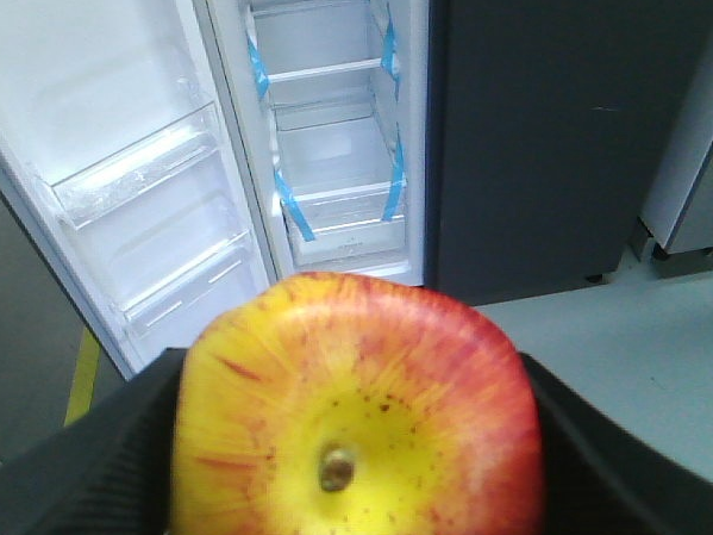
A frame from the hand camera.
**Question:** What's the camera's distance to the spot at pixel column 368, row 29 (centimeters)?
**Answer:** About 145 cm

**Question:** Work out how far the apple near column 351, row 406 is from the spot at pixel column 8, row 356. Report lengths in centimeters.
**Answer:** About 169 cm

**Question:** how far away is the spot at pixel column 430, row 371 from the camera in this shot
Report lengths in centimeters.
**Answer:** About 10 cm

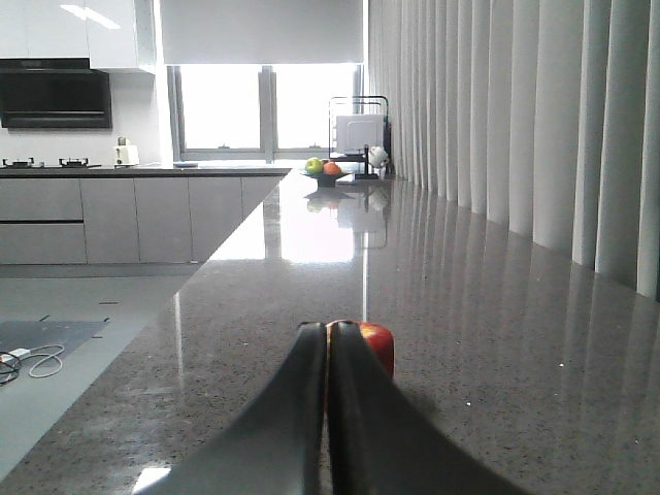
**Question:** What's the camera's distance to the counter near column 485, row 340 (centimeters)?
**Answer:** About 55 cm

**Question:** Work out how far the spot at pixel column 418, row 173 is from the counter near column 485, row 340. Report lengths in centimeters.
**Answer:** About 191 cm

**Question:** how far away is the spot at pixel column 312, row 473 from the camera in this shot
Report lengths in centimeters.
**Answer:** About 6 cm

